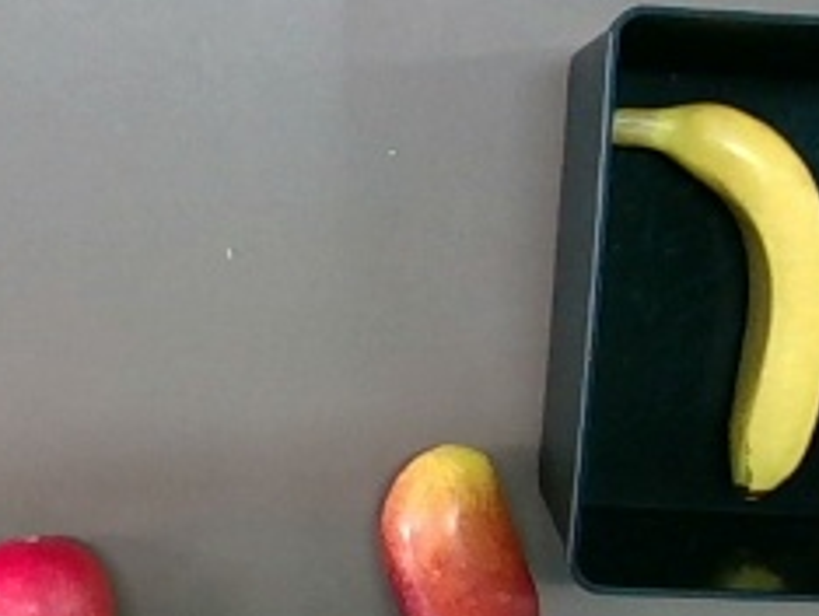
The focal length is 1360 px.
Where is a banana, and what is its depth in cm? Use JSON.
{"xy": [740, 159], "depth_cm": 60.0}
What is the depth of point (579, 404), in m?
0.570
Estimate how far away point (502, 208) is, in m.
0.646
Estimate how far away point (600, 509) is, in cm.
65.6
